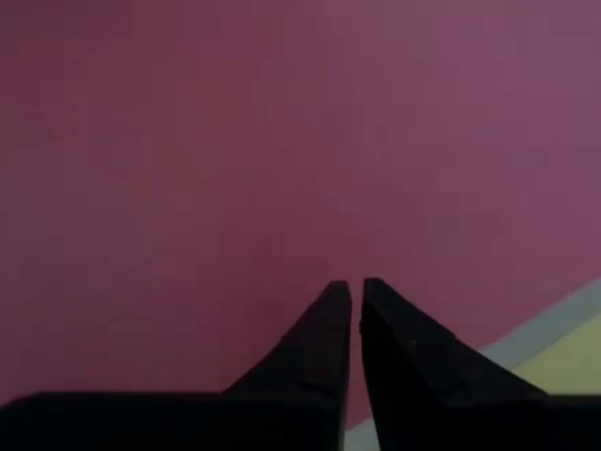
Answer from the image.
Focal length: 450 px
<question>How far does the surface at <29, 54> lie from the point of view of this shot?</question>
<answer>12.5 cm</answer>
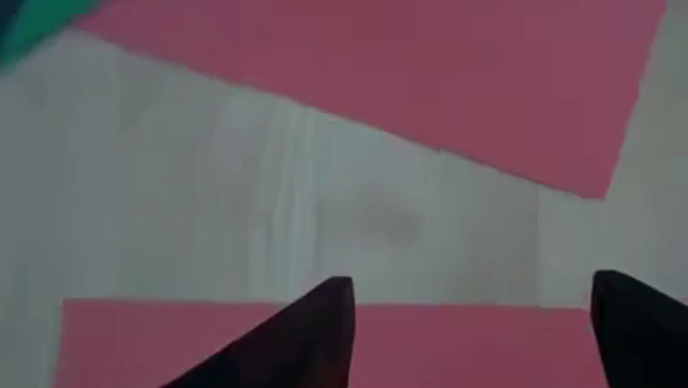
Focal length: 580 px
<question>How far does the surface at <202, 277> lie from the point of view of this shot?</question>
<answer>23.5 cm</answer>
